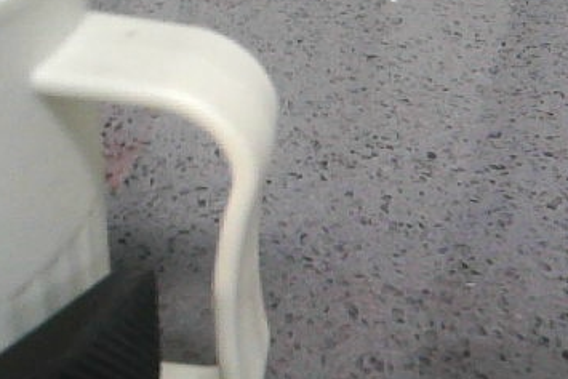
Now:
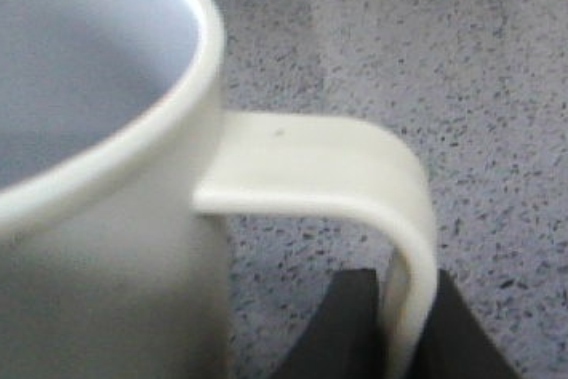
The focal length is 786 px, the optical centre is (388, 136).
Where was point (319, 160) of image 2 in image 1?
moved
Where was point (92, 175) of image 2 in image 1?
moved
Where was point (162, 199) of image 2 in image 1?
moved
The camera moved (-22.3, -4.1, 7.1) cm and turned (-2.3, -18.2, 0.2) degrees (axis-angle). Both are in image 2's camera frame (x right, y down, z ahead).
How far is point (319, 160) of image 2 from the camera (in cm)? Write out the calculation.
In image 1: it moved, so can't triangulate
Estimated depth ≈ 8.7 cm
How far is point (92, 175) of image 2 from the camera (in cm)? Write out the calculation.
In image 1: it moved, so can't triangulate
Estimated depth ≈ 6.5 cm
